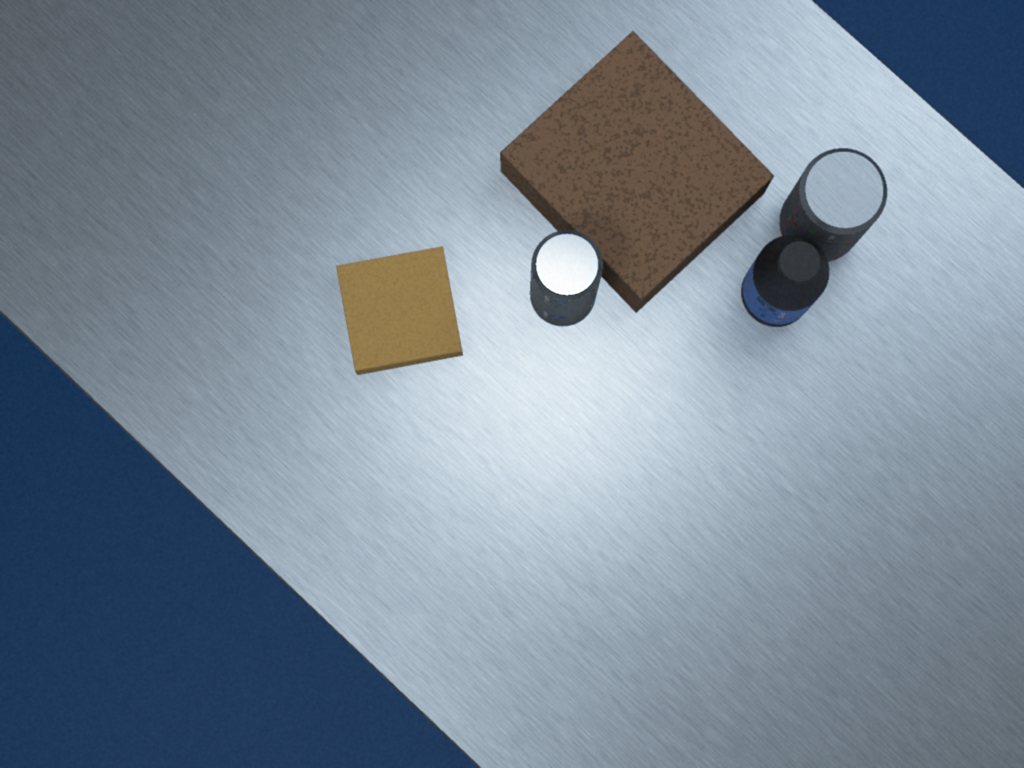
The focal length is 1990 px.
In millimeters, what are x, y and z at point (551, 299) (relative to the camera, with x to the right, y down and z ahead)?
(29, -63, 1479)

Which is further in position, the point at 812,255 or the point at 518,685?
the point at 518,685

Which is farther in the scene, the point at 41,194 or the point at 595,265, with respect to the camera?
the point at 41,194

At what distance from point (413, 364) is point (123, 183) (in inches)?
10.96

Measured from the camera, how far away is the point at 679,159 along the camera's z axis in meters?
1.546

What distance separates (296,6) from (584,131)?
0.271 metres

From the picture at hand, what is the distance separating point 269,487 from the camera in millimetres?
1582

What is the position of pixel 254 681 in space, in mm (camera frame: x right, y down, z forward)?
(-310, 359, 2403)

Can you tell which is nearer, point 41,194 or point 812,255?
point 812,255

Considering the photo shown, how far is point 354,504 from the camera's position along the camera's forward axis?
1580mm

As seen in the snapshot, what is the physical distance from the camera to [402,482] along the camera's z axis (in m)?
1.582

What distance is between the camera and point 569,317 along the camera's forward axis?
1.548 metres

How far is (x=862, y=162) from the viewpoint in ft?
4.887

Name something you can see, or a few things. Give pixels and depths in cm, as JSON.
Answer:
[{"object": "can", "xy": [835, 201], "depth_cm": 148.6}]

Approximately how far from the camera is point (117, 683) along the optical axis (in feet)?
7.882

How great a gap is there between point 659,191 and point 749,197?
0.070m

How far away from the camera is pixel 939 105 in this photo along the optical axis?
249.1cm

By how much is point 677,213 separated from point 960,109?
1.064 meters
